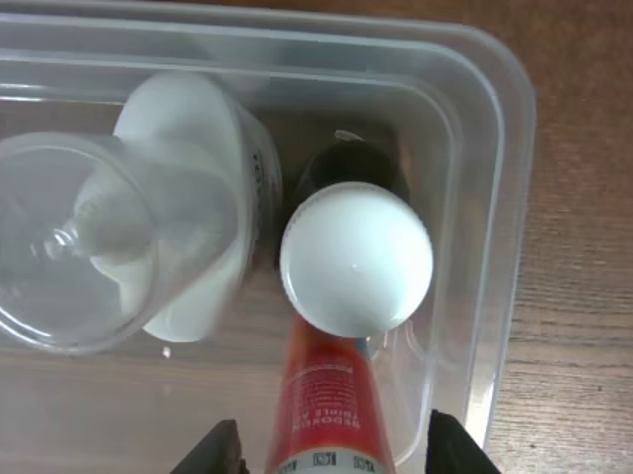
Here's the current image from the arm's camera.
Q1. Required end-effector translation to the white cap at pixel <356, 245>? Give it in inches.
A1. right by 0.3; up by 1.4; forward by 0.5

